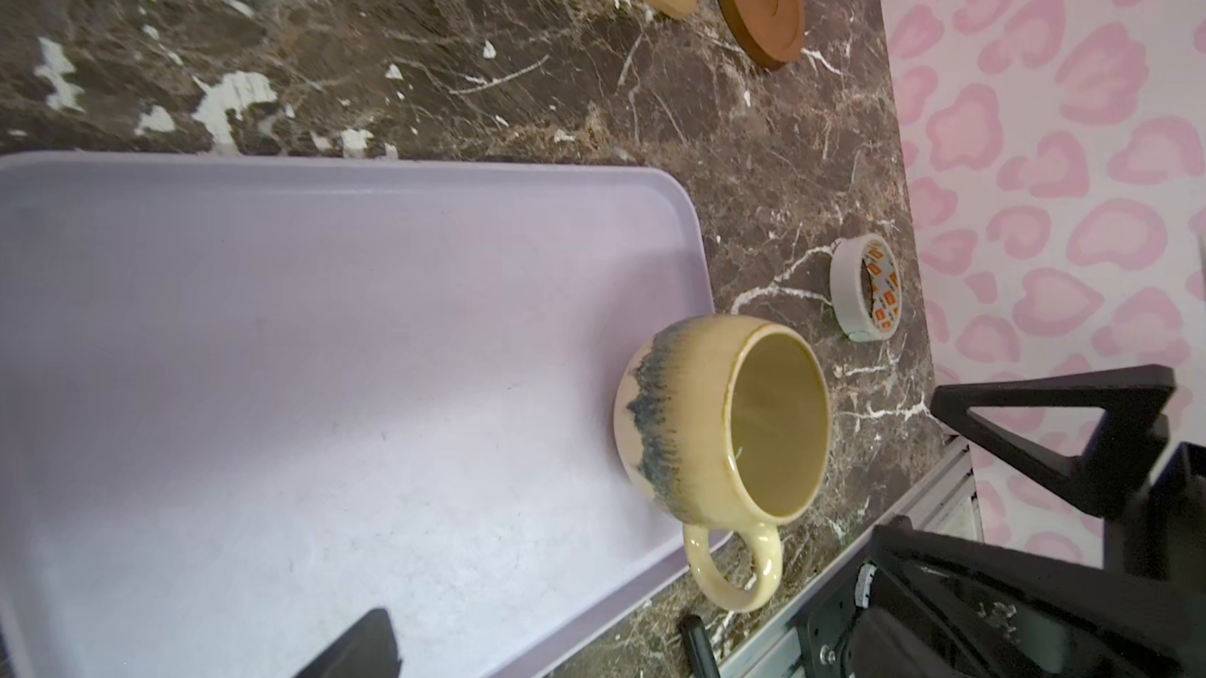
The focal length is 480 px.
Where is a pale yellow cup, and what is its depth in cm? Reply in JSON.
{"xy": [722, 400], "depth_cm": 19.6}
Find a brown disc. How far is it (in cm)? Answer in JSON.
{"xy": [761, 6], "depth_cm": 38.1}
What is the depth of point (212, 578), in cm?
16.3
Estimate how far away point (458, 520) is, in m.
0.215
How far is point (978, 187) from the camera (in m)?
0.575
